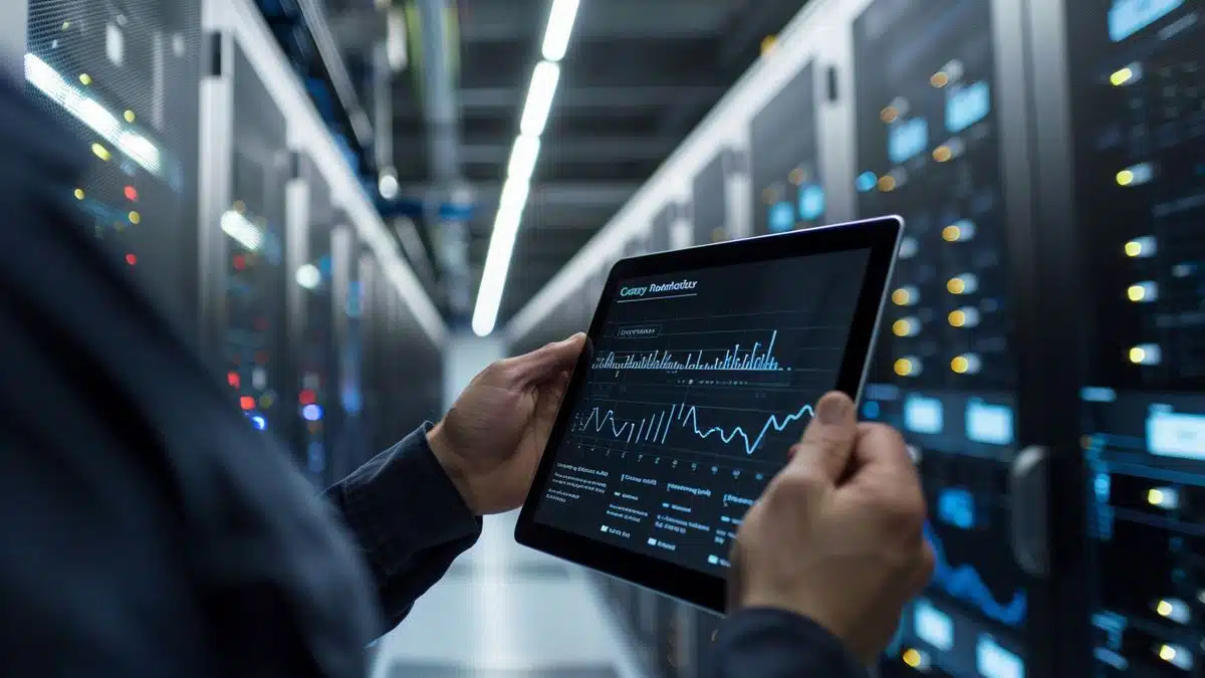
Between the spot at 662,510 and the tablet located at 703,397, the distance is 0.063 m.
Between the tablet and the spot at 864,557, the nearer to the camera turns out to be the spot at 864,557.
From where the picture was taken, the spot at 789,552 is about 0.487 m away.
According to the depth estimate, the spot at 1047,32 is 0.820 m from the camera.
